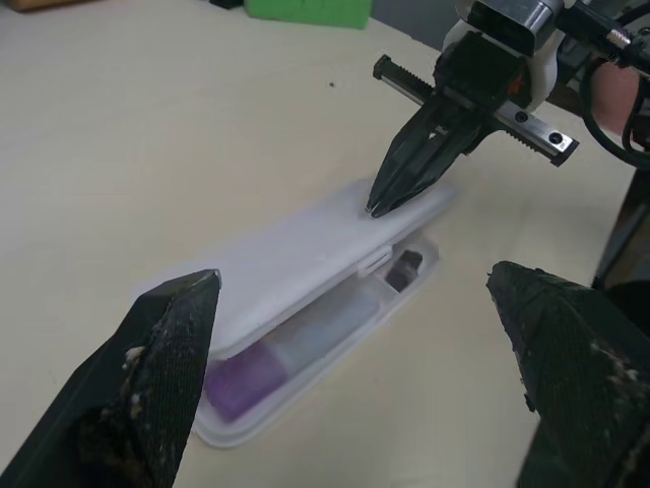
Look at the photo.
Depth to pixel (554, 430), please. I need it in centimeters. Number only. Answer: 7.6
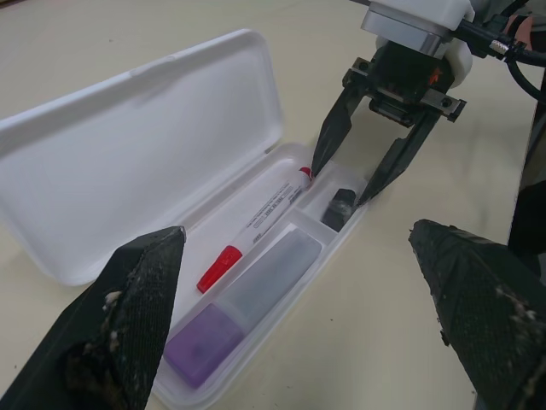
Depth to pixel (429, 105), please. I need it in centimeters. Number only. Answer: 21.0
